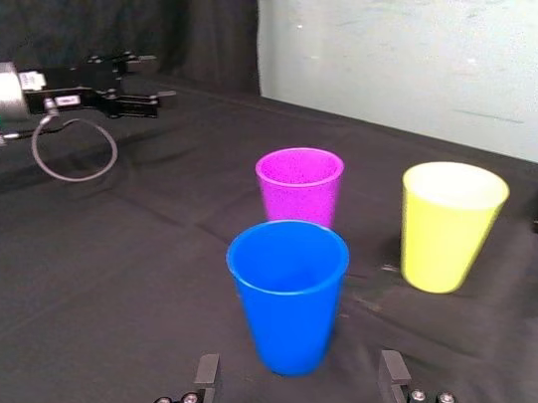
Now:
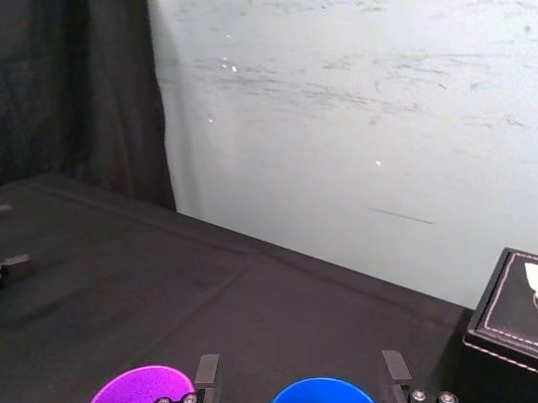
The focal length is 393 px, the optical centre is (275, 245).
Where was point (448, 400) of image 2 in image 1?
on the gripper
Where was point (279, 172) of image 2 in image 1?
[365, 77]
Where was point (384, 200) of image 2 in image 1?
[471, 100]
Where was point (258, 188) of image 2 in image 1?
[341, 95]
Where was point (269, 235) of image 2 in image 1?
hidden
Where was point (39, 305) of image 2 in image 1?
[168, 153]
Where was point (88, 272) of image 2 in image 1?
[204, 134]
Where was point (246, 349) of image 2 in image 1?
[352, 184]
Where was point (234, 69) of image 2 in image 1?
out of view
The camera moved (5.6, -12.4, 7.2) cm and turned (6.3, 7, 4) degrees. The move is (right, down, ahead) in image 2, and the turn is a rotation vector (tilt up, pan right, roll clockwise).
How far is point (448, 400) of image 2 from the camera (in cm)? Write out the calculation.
In image 1: it moves with the camera, so can't triangulate
Depth by eye ≈ 14.7 cm
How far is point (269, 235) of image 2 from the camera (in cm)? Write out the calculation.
In image 1: hidden, so can't triangulate
Depth by eye ≈ 92.4 cm
